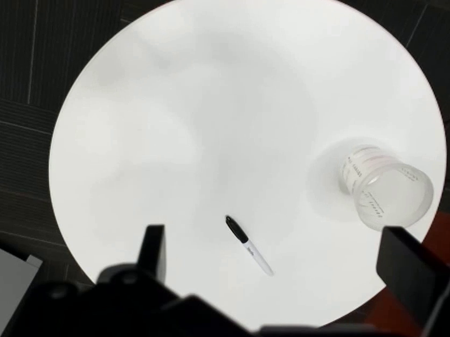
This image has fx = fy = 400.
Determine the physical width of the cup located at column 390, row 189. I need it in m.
0.121 meters.

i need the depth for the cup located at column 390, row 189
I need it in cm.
51.8 centimeters.

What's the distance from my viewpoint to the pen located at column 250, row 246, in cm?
65.7 centimeters.

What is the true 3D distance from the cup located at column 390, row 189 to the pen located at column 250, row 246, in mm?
234 millimeters.

